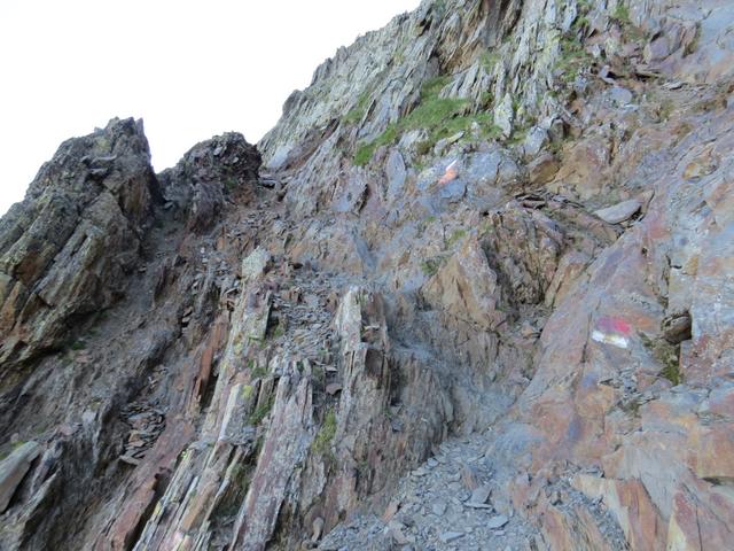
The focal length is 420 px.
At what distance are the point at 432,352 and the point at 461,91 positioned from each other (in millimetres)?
15114

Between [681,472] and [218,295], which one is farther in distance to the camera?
[218,295]

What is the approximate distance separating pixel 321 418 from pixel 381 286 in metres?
6.02

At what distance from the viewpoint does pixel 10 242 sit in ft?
52.0

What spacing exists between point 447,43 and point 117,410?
2543cm

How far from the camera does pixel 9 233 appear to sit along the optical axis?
16.0 m

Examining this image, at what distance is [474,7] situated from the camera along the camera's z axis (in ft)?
80.4

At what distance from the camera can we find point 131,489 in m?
11.7

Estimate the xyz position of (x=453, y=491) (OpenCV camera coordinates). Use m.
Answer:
(1.79, 4.48, 8.69)

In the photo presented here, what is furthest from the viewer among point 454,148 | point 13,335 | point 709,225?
point 454,148

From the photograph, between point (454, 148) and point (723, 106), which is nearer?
point (723, 106)

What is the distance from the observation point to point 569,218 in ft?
42.4

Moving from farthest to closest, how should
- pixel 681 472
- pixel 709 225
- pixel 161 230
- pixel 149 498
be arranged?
pixel 161 230, pixel 149 498, pixel 709 225, pixel 681 472

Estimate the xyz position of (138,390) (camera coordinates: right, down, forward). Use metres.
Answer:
(-8.01, 4.04, 14.70)

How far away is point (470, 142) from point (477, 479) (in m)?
13.7

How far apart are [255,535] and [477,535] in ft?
13.9

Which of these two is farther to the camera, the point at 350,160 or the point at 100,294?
the point at 350,160

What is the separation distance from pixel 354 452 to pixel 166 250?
50.9 feet

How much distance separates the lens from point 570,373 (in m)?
9.08

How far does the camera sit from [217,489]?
8.90 meters

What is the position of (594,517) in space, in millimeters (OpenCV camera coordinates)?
(3543, 3757, 6531)

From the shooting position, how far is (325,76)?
41.9 m

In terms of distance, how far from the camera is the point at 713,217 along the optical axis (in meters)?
7.71
